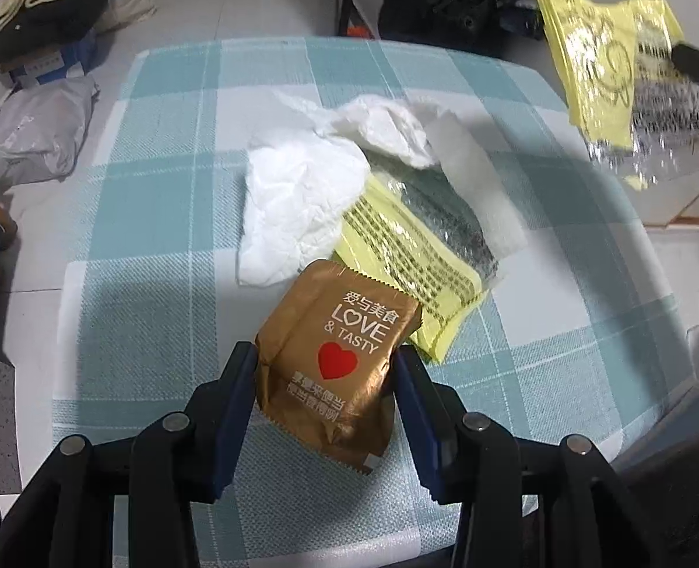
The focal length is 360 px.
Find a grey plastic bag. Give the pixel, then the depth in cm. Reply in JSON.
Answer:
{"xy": [31, 137], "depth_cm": 51.9}

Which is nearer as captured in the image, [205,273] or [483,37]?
[205,273]

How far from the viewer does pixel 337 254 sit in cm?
16.6

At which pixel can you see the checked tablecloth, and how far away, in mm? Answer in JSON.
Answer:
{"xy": [137, 276], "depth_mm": 159}

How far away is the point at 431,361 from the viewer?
171 mm

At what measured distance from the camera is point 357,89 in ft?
0.82

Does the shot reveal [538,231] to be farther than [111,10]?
No

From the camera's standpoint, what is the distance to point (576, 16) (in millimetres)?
82

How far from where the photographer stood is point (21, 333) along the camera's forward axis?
0.48m

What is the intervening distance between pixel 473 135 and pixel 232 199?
0.616 ft

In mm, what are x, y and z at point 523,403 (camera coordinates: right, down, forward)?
(93, 64, 169)

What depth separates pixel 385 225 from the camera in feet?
0.57

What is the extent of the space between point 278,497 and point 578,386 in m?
0.17

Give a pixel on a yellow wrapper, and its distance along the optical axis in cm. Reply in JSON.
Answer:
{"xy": [405, 252], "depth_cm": 17.2}

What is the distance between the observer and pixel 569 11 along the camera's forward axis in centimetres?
8.2

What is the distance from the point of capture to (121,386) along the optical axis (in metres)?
0.14

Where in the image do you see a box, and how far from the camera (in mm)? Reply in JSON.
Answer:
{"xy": [53, 63], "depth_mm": 692}

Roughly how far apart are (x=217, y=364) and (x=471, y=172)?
15.3 cm

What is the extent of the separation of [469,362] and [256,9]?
154.3cm

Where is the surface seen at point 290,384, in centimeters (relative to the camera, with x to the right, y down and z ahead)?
(-1.9, 3.2, 11.2)

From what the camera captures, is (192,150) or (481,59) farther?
(481,59)
